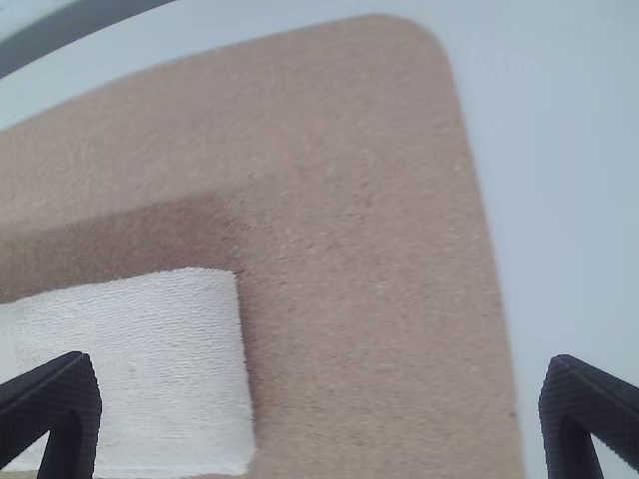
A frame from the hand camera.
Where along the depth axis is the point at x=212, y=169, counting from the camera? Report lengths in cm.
That's 29.5cm.

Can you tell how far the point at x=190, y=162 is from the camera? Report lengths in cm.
Roughly 29.8cm from the viewpoint.

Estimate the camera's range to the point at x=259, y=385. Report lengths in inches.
The point at x=259, y=385 sits about 10.6in away.

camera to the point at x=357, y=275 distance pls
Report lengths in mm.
Roughly 274mm.

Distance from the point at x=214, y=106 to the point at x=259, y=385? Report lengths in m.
Around 0.158m, point to point.

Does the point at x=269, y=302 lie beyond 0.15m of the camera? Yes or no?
yes

